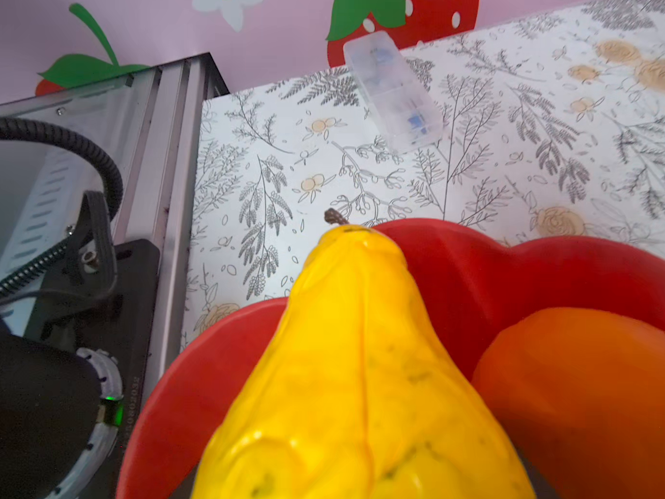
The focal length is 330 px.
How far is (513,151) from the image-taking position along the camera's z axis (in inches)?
8.23

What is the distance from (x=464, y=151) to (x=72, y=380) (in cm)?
24.4

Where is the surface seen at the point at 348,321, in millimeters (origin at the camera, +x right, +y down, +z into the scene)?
(4, 14, 69)

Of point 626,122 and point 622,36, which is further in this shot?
point 622,36

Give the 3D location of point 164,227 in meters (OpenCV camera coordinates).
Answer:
(-0.118, -0.015, 0.244)

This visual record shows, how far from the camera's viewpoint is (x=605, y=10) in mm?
261

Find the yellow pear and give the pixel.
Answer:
(358,389)

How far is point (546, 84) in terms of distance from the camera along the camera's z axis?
23.2 cm

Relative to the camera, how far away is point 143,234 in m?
0.24

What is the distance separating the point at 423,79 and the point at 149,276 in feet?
0.80

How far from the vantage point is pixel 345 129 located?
0.830 ft

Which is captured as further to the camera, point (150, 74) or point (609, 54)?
point (150, 74)

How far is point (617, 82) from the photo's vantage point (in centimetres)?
21.9

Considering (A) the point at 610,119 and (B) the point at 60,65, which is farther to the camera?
(B) the point at 60,65

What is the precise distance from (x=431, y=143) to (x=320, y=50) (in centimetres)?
19.5

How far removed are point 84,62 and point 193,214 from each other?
228 mm

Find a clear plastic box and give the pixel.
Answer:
[393, 94]

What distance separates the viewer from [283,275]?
0.20 meters

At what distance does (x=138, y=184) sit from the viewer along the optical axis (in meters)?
0.27
